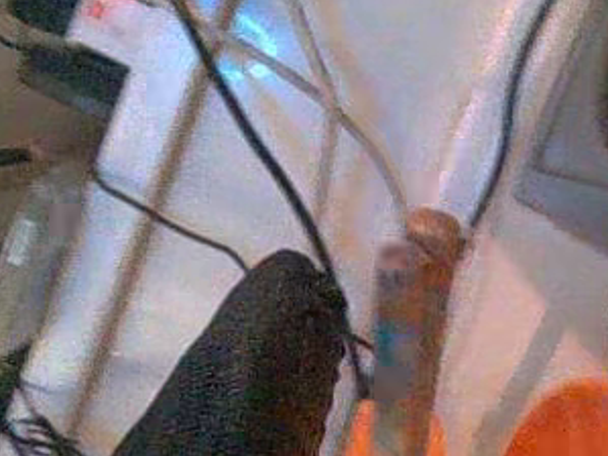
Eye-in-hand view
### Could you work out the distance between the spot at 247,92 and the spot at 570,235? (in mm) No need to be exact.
243 mm

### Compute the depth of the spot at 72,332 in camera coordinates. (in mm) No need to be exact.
544 mm

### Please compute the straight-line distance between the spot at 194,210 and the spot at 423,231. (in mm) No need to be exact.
440 mm

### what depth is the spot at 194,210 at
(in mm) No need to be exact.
537 mm

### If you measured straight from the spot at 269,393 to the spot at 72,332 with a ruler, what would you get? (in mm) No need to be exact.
492 mm

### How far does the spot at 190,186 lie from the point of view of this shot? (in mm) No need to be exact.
535 mm

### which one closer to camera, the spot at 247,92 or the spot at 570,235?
the spot at 570,235

